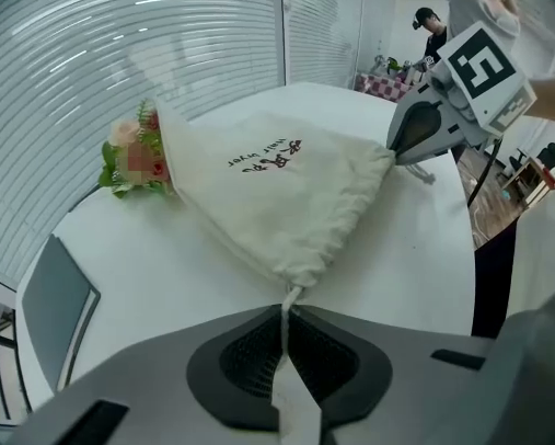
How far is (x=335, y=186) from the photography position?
164 millimetres

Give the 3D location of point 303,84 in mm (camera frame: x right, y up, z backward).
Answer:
(107, 579, -569)

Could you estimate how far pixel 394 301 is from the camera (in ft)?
0.356

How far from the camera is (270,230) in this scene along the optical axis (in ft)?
0.452

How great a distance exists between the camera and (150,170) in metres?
0.175

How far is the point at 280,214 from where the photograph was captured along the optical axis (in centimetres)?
14.7

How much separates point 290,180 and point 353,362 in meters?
0.160

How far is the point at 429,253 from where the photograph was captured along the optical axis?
0.129 metres

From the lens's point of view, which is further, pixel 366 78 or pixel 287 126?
pixel 366 78

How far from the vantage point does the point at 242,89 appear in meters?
0.444

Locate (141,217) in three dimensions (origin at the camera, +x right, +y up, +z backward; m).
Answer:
(-0.171, 0.006, -0.175)

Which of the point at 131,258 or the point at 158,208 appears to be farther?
the point at 158,208

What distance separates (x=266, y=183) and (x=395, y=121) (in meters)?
0.196

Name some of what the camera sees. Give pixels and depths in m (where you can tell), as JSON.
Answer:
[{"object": "bag", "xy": [284, 186], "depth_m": 0.166}, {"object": "thin cord", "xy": [288, 299]}]

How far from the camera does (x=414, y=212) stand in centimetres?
16.1

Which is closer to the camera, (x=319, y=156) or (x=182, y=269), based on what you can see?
(x=182, y=269)

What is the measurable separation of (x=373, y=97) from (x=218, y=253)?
763 millimetres

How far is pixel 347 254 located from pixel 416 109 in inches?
8.12
